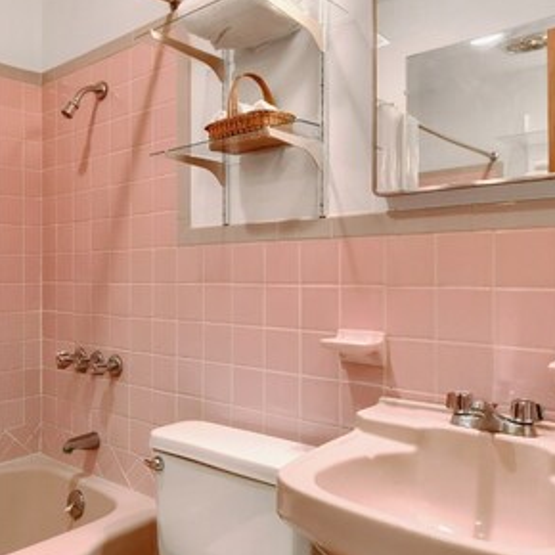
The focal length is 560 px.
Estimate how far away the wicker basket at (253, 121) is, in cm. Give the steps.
Endpoints: (208, 124), (294, 123)
Actual size ≈ 21.3 cm
Size in the image = √((294 - 208)² + (124 - 123)²) = 86 px
Distance = focal length × actual size / size in the image = 560 × 21.3 / 86 = 138.7 cm
